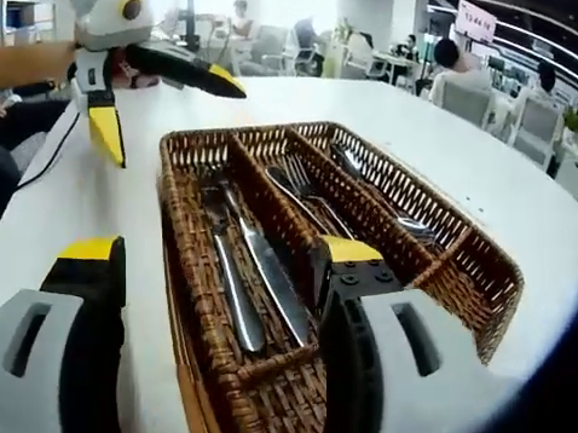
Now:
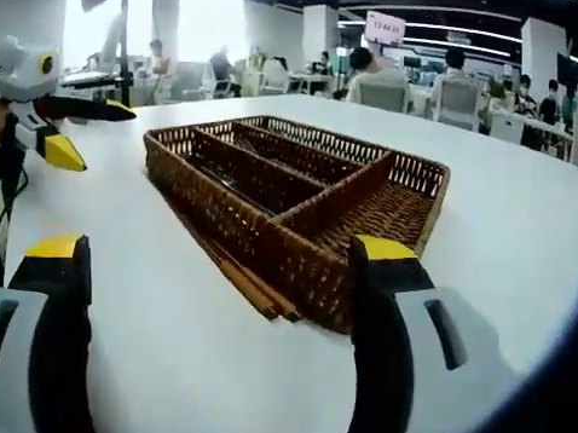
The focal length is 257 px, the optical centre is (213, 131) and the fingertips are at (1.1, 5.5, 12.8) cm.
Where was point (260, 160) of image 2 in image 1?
[294, 201]
